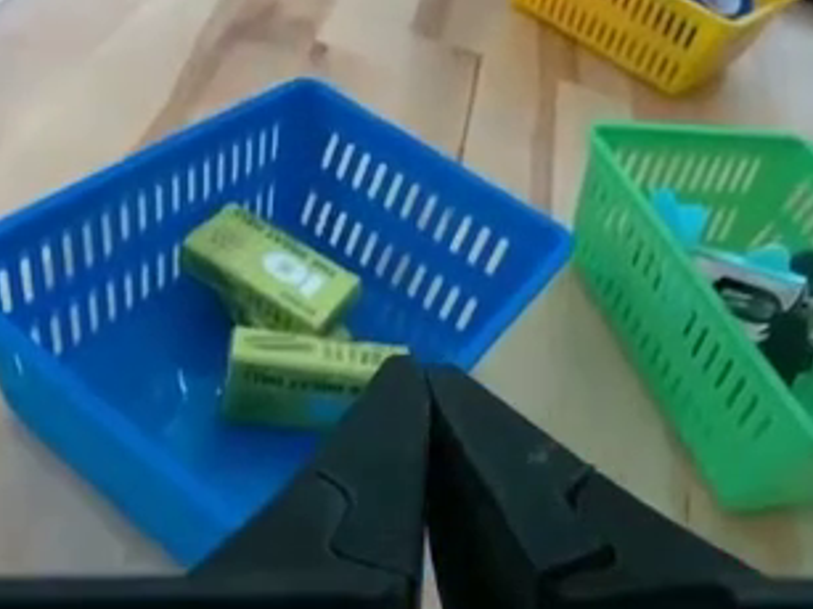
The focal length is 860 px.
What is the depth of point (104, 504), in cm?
22.5
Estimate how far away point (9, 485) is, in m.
0.218
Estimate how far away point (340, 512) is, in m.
0.067
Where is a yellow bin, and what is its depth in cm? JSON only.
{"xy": [668, 41], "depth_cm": 48.4}
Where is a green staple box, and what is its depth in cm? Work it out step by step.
Position in the image: (287, 289)
Edges: (195, 234), (335, 319)
Size in the image = sqrt((335 - 195)^2 + (319 - 234)^2) = 164 px
Real size ≈ 5.4 cm
Distance = focal length * real size / size in the image = 860 * 5.4 / 164 = 28.3 cm
